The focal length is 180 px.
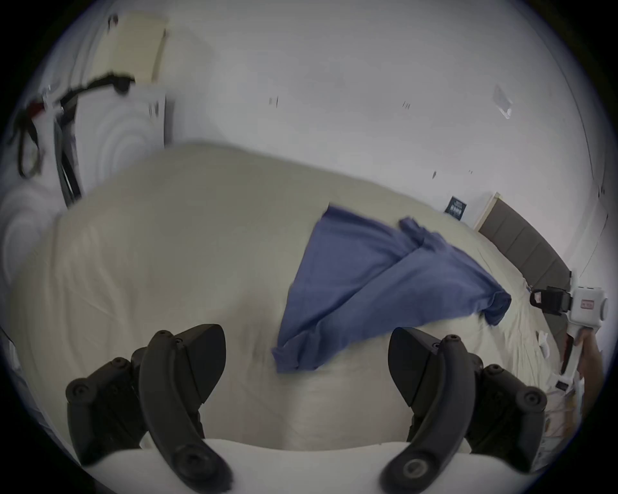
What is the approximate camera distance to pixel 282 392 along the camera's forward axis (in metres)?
0.14

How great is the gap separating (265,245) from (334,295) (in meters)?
0.14

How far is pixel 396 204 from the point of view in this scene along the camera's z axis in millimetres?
676

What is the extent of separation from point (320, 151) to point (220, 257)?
31.75 inches

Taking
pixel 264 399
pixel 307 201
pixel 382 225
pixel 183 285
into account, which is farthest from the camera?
pixel 307 201

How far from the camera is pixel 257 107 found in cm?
70.8

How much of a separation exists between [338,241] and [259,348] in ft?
0.76

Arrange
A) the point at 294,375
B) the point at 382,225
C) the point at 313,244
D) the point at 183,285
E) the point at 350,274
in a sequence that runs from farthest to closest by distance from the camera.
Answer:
the point at 382,225
the point at 313,244
the point at 350,274
the point at 183,285
the point at 294,375

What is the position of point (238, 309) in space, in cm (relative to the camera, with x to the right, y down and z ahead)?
(-8.5, 7.4, 20.0)

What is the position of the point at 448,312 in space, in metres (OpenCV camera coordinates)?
(0.261, 0.121, 0.264)

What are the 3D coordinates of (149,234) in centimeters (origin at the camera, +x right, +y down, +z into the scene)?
(-27.2, -2.2, 23.2)

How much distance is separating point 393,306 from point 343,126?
2.813ft

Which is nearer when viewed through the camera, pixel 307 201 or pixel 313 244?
pixel 313 244

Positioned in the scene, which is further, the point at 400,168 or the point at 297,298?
the point at 400,168

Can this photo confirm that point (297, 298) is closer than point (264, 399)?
No

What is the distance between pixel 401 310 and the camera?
0.25m

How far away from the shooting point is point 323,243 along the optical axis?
0.32 meters

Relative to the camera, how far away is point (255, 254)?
0.900ft

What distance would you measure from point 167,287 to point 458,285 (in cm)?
54.1

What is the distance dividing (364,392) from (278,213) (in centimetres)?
34.5

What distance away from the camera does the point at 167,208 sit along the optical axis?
29.1 cm

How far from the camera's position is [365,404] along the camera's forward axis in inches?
5.76

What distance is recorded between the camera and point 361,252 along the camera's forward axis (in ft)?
1.07
